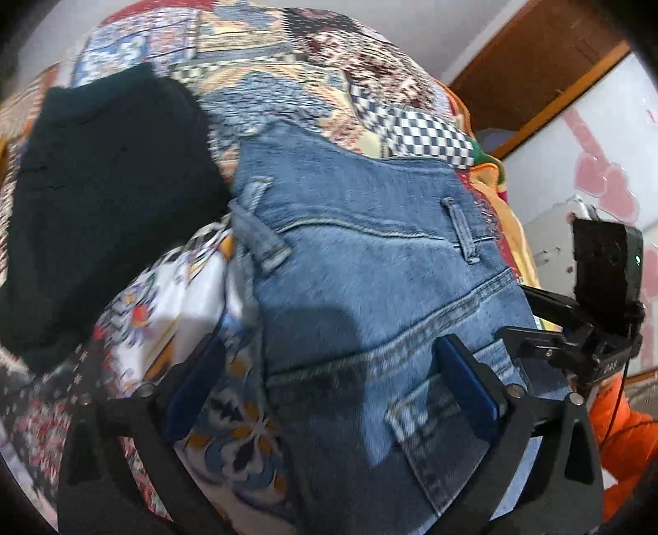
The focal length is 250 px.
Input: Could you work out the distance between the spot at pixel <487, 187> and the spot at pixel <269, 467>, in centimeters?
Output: 49.8 cm
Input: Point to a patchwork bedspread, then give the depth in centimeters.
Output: <288, 82>, 20.3 cm
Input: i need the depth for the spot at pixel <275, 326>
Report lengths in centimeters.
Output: 9.6 cm
